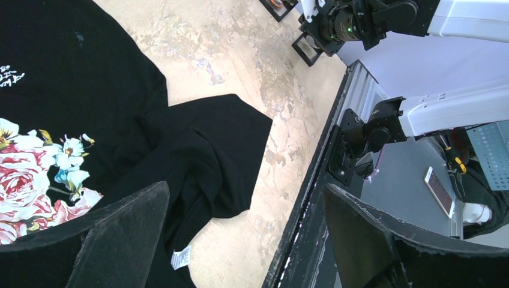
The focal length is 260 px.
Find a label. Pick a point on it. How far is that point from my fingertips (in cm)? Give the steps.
Where the fingertips would meet: pixel (244, 188), depth ≈ 14.8 cm
Label: pixel (180, 258), depth ≈ 31.7 cm
Forward = object depth - fingertip depth = 31.7 - 14.8 = 16.9 cm
Right of the fingertips ≈ -8.7 cm
Down from the fingertips ≈ 11.5 cm
Straight-line distance = sqrt(forward^2 + right^2 + down^2) = sqrt(16.9^2 + (-8.7)^2 + 11.5^2) = 22.2 cm
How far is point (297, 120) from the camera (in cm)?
54.7
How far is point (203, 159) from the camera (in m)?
0.32
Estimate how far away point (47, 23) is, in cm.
33.3
